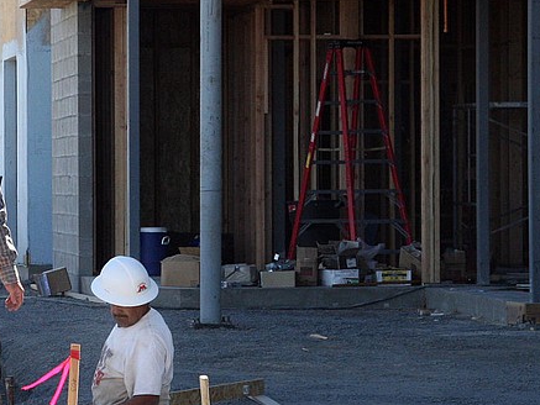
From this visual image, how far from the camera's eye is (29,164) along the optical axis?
23.2m

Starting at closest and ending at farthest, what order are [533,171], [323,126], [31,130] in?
[533,171] → [323,126] → [31,130]

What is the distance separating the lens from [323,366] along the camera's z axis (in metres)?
12.9

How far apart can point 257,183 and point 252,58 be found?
1616 millimetres

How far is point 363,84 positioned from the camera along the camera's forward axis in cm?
1908

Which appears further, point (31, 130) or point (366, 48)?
point (31, 130)

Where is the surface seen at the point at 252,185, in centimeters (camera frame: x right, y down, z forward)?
(-23, -22, 2057)

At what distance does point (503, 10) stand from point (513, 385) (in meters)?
10.4

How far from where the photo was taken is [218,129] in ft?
50.8

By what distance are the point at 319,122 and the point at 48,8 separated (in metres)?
5.14

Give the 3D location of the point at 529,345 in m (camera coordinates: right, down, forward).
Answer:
(2.29, 1.26, 14.27)

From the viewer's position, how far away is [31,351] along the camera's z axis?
1416 centimetres

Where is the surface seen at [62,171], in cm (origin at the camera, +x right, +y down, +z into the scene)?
(-276, -42, 2078)

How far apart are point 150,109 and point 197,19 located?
1444 millimetres

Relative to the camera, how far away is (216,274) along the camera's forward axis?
610 inches

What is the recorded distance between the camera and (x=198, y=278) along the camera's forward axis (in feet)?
57.8

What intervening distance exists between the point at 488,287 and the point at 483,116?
79.6 inches

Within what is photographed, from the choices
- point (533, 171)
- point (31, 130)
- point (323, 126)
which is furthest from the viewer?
point (31, 130)

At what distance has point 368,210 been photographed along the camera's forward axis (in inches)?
831

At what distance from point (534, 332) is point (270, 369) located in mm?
3588

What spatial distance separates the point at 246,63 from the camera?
21.0m

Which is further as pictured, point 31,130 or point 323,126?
point 31,130

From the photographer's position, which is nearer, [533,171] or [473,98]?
[533,171]
